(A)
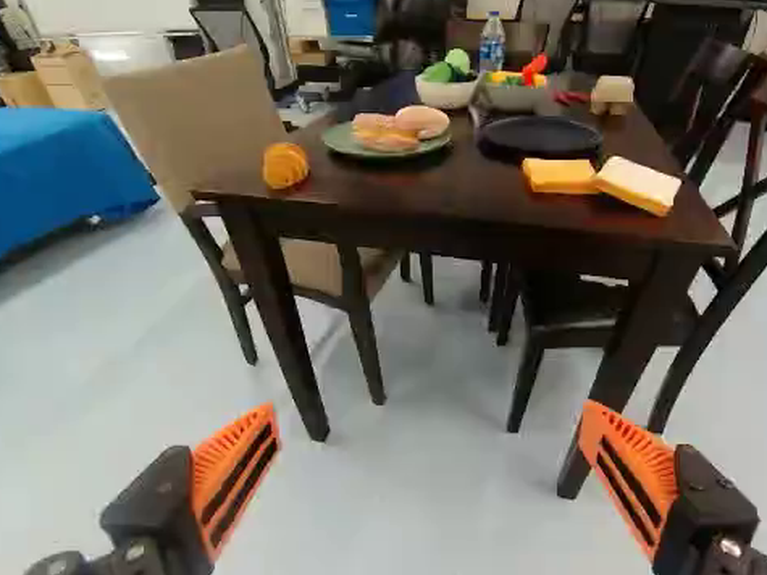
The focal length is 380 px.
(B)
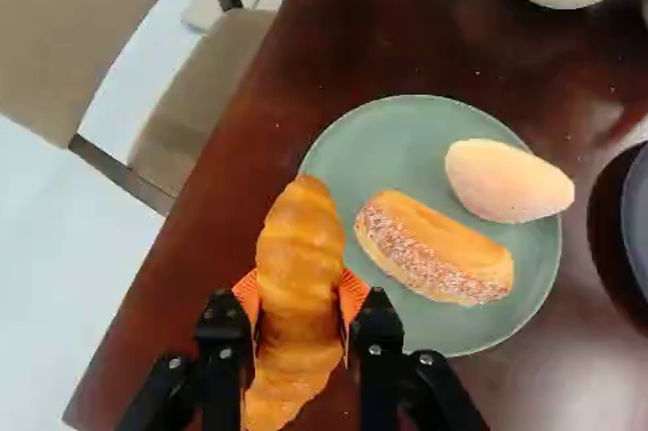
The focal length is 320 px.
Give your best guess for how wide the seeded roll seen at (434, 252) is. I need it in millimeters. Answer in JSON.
{"result_mm": 69}

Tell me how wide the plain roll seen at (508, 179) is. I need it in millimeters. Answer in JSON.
{"result_mm": 66}

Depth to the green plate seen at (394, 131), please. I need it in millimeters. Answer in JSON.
{"result_mm": 334}

